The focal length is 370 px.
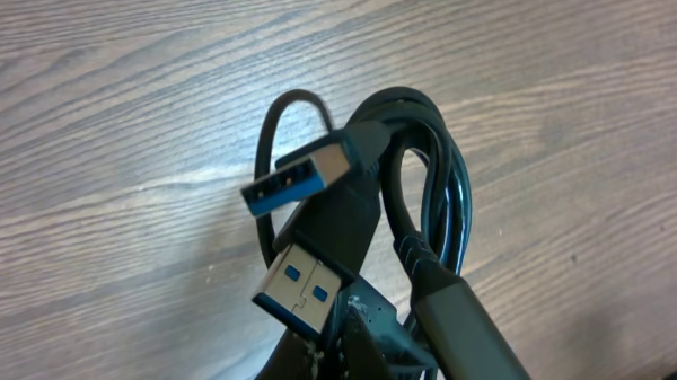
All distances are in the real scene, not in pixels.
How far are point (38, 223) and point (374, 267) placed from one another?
0.926 feet

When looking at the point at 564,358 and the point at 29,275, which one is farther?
the point at 564,358

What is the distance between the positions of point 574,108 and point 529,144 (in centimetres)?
7.4

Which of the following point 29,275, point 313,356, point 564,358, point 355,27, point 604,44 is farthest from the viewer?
point 604,44

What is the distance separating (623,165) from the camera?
0.422 meters

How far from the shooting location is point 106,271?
0.295 m

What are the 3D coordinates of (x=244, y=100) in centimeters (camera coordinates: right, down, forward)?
(-8.4, -7.9, 32.6)

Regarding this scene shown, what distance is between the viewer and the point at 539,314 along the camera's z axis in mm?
390

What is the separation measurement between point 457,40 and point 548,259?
0.831ft

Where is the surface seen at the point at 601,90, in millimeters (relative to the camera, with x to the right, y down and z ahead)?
(301, -114, 419)

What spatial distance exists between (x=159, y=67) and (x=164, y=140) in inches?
2.48

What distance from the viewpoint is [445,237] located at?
17.0cm

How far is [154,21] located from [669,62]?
574mm

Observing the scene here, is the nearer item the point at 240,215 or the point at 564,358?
the point at 240,215

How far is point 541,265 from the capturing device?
0.392 m

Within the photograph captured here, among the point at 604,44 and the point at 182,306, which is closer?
the point at 182,306

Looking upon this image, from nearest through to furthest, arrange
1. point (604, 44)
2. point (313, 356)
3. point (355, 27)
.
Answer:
point (313, 356), point (355, 27), point (604, 44)

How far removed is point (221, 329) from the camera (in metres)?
0.315

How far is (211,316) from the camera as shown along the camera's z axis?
313mm

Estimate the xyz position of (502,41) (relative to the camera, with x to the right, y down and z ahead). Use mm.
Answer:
(175, -158, 390)

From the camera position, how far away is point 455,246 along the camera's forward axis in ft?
0.555

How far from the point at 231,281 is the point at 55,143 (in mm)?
180

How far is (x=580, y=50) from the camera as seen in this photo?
414 mm
